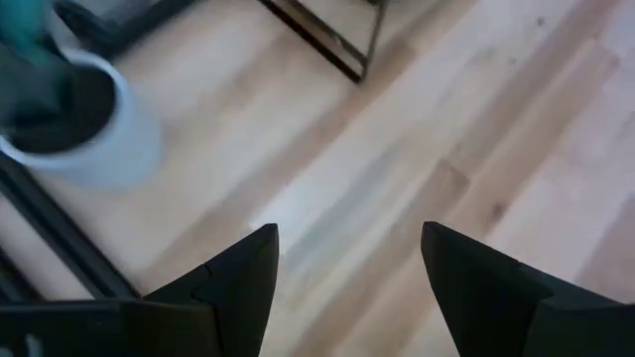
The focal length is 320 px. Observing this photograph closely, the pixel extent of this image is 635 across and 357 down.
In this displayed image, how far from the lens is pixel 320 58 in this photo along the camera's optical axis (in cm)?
35.8

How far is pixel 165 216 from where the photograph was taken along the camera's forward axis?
0.980ft

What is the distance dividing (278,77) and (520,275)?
32.3 cm

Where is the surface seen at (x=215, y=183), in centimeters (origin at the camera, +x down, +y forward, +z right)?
(0.2, 31.1, -10.1)

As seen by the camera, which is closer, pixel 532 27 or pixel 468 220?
pixel 468 220

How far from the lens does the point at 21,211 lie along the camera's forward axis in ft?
0.899

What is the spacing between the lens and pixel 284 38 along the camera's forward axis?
36.2 centimetres

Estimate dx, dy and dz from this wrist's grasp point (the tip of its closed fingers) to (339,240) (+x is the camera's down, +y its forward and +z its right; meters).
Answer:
(0.036, 0.194, 0.008)

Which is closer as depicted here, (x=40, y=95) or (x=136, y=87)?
(x=40, y=95)

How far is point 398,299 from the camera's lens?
0.959 feet

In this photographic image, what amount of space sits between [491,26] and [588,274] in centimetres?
29.6

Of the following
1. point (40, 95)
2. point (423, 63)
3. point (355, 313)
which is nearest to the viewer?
point (40, 95)

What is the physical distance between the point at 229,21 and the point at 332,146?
190 millimetres

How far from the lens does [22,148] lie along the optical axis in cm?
23.2

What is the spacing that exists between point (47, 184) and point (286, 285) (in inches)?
9.53

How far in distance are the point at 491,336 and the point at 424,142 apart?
288 millimetres

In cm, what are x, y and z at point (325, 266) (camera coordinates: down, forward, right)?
(7.8, 29.6, 0.5)

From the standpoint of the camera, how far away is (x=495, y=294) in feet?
0.219

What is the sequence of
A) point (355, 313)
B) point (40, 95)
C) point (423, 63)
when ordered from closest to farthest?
1. point (40, 95)
2. point (355, 313)
3. point (423, 63)

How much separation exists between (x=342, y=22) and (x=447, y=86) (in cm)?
13.7

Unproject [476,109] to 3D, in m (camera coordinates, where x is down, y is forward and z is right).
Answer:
(-0.080, 0.354, 0.173)

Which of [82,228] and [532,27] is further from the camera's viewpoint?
[532,27]

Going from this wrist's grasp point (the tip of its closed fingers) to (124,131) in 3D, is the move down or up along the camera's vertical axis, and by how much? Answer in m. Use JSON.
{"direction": "up", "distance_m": 0.059}

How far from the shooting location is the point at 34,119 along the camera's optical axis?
0.201m

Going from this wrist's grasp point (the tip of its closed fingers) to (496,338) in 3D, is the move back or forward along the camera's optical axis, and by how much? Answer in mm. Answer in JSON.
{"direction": "back", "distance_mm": 42}

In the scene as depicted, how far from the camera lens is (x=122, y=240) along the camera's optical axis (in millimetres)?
290

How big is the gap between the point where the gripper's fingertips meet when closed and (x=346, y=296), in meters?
0.200
